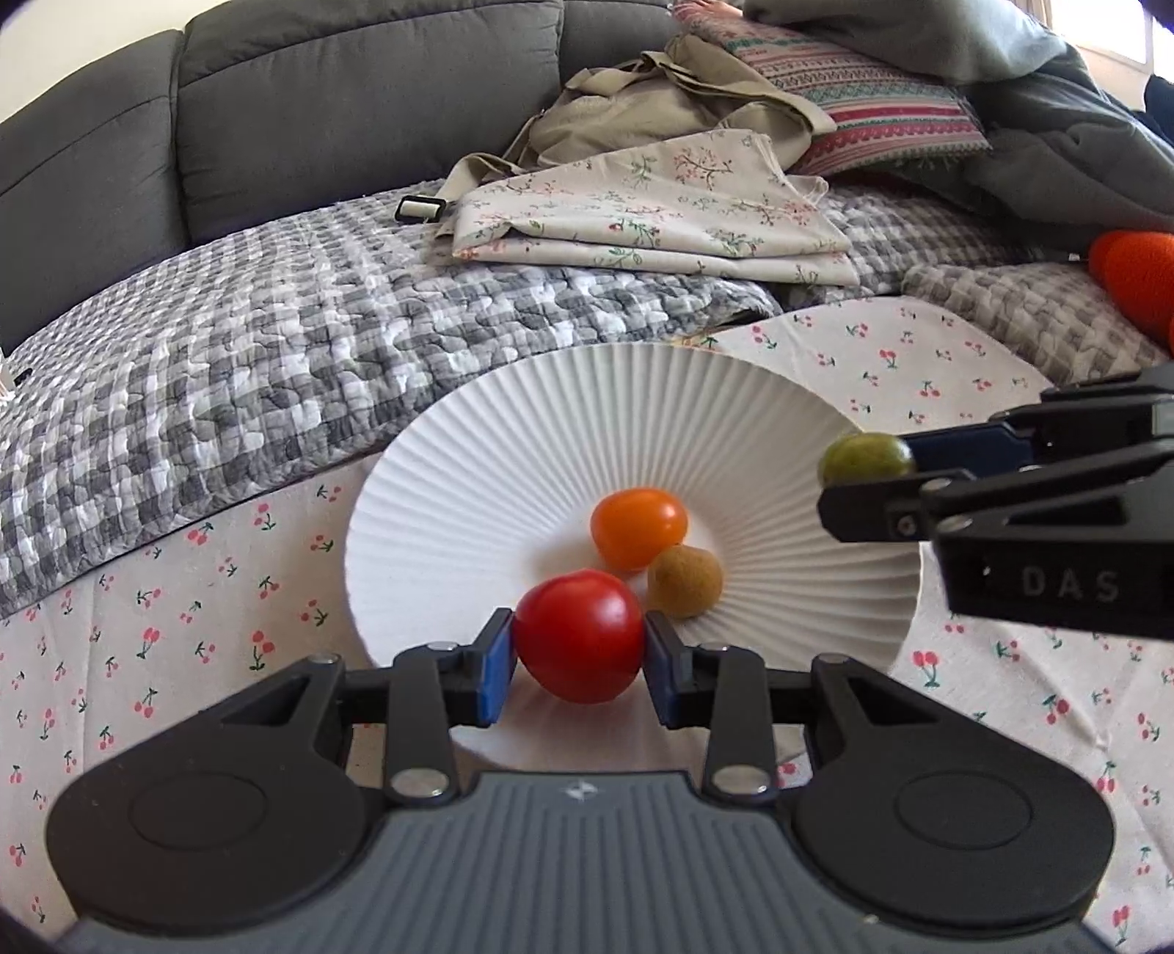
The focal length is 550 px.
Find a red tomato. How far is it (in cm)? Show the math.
Pixel: (580, 624)
Edges: (563, 575), (597, 702)
Size in pixels = sqrt((597 - 563)^2 + (702 - 575)^2) = 131 px
Real size: about 3.4 cm
Depth = focal length * real size / size in pixels = 550 * 3.4 / 131 = 14.3 cm
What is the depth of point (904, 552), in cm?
16.9
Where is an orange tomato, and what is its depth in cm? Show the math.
Pixel: (637, 525)
Edges: (598, 551), (675, 497)
Size in pixels = sqrt((675 - 598)^2 + (551 - 497)^2) = 94 px
Real size: about 3.6 cm
Depth = focal length * real size / size in pixels = 550 * 3.6 / 94 = 21.1 cm
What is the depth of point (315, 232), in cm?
49.8
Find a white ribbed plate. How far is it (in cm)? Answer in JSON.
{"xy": [478, 505], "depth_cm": 22.3}
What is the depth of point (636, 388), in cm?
25.9
